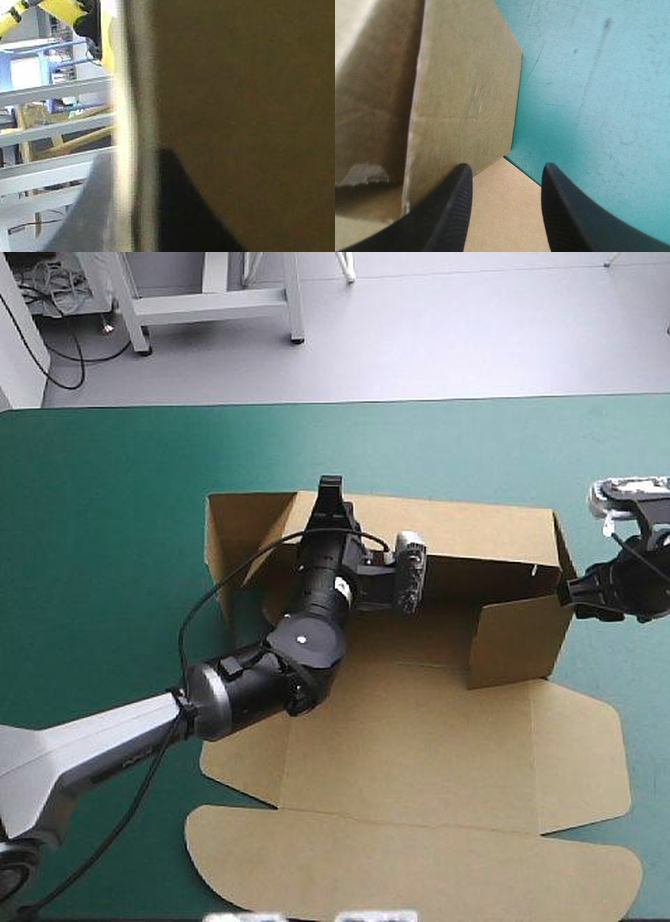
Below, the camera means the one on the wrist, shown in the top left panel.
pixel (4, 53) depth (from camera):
4.83 m
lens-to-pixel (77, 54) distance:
4.90 m
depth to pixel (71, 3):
3.52 m
